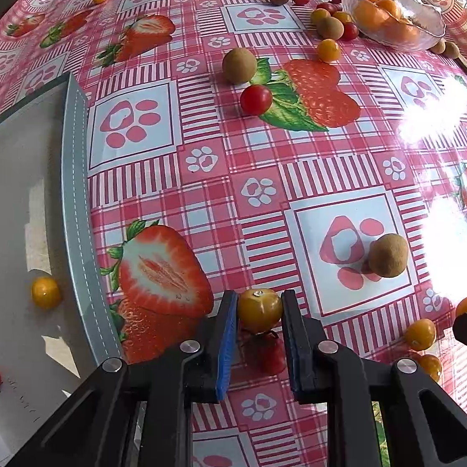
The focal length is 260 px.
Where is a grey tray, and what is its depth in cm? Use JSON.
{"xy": [74, 180], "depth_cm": 11.8}
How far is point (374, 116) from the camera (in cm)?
16.9
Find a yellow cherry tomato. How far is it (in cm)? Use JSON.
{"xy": [259, 310], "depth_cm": 11.0}
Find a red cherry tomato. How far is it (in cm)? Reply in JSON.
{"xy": [266, 351], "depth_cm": 11.8}
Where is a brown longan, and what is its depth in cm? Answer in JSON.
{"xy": [387, 255], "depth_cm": 12.4}
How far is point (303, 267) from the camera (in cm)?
14.0
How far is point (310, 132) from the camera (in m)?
0.160
